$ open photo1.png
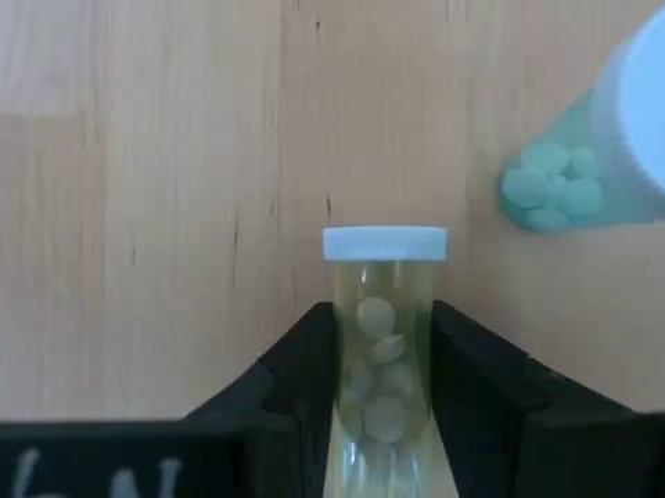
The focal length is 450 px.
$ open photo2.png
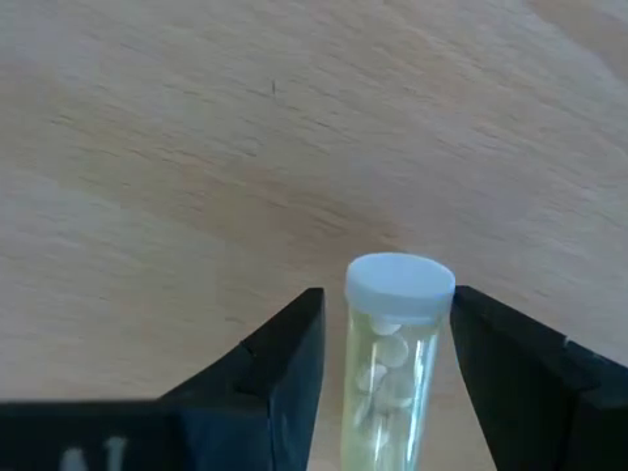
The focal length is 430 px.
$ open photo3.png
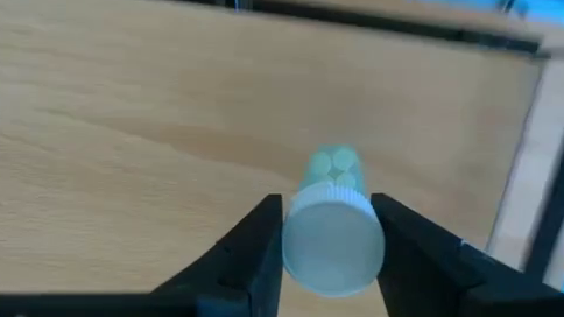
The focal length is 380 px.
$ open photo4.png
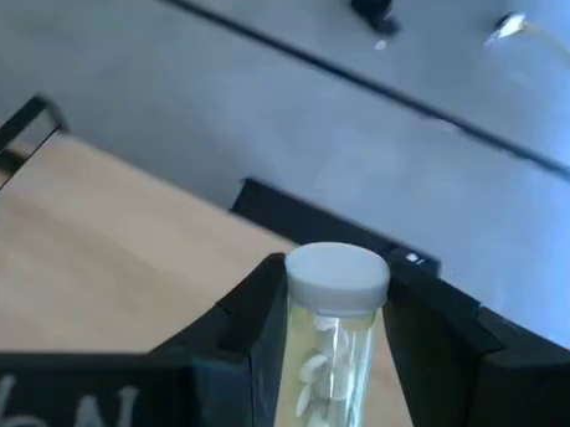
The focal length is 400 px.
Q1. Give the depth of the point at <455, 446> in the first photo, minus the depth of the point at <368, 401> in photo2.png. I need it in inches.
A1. -1.1 inches.

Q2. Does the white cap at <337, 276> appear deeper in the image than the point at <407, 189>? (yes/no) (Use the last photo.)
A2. No.

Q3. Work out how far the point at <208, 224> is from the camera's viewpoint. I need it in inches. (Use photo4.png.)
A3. 10.2 inches.

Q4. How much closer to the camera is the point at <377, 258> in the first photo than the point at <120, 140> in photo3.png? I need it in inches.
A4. 2.7 inches.

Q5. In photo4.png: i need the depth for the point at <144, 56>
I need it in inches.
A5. 62.2 inches.

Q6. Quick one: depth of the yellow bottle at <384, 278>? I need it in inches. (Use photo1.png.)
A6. 3.9 inches.

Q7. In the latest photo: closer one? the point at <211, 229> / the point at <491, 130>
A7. The point at <211, 229>.

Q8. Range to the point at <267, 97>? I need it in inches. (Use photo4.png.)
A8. 63.9 inches.

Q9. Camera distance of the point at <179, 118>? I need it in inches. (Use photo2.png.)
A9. 4.3 inches.

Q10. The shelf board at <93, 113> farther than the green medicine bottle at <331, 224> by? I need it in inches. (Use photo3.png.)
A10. 2.8 inches.

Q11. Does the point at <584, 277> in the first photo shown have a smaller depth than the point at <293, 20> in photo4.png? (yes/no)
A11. Yes.

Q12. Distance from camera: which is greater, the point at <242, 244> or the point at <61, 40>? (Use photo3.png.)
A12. The point at <61, 40>.

